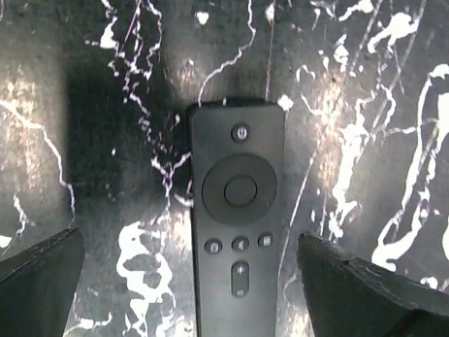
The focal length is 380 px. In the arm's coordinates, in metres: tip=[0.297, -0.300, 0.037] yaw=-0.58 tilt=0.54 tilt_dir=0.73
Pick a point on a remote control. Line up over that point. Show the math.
Remote control: at (238, 142)
Where the gripper would land: (180, 213)
Offset right in the image ≈ 0.021 m
Offset up in the image ≈ 0.036 m
Image right, in the arm's axes = (cos(yaw), sin(yaw)) = (cos(-0.58), sin(-0.58)) = (0.836, -0.548)
Image up, in the arm's axes = (-sin(yaw), cos(yaw)) = (0.548, 0.836)
Move = offset right * image right + offset up * image up = 0.021 * (0.836, -0.548) + 0.036 * (0.548, 0.836) = (0.037, 0.019) m
Target = tip + move = (0.297, -0.300) + (0.037, 0.019) = (0.334, -0.281) m
Distance to move = sqrt(0.037^2 + 0.019^2) = 0.042 m
Lined up already (within 0.02 m)? 0.042 >= 0.02, so no
